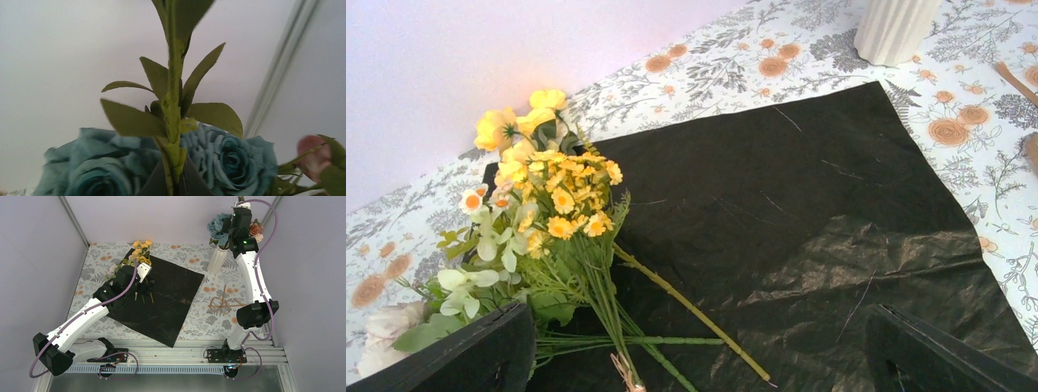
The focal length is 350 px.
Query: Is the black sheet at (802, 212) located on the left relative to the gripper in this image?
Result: No
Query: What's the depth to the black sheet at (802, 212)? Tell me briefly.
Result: The camera is 38.2 cm from the black sheet at (802, 212).
